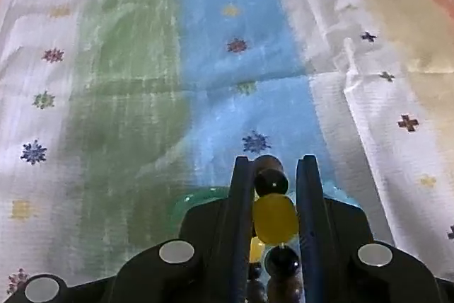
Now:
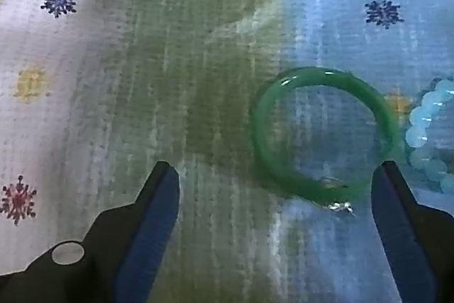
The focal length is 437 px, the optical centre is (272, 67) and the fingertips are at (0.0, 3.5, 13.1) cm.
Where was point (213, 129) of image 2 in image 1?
[145, 232]
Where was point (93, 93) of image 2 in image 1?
[65, 214]
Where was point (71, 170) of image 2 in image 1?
[56, 263]
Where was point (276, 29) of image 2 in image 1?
[181, 163]
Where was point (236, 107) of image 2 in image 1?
[159, 217]
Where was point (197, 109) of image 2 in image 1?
[134, 220]
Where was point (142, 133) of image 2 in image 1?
[99, 237]
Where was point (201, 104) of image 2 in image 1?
[136, 217]
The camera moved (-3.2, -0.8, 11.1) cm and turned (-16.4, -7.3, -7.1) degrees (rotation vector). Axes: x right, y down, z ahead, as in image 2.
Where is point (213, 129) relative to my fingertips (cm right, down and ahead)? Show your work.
Match in image 1: (145, 232)
Lens distortion: too large to triangulate
Depth by eye ≈ 19.8 cm
Right of the camera = (x - centre x) · depth / focal length = (213 - 272) · 19.8 / 437 = -2.7 cm
Down from the camera = (y - centre y) · depth / focal length = (129 - 67) · 19.8 / 437 = 2.8 cm
From the fingertips = (right, down, depth) - fingertips = (-2.7, 2.8, 19.8) - (0.0, 3.5, 13.1) = (-2.7, -0.7, 6.7) cm
Between the fingers? no
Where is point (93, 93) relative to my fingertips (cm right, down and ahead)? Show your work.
Match in image 1: (65, 214)
Lens distortion: too large to triangulate
Depth by eye ≈ 19.7 cm
Right of the camera ≈ -8.6 cm
Down from the camera ≈ 1.3 cm
From the fingertips = (right, down, depth) - fingertips = (-8.6, 1.3, 19.7) - (0.0, 3.5, 13.1) = (-8.6, -2.2, 6.6) cm
Between the fingers? no
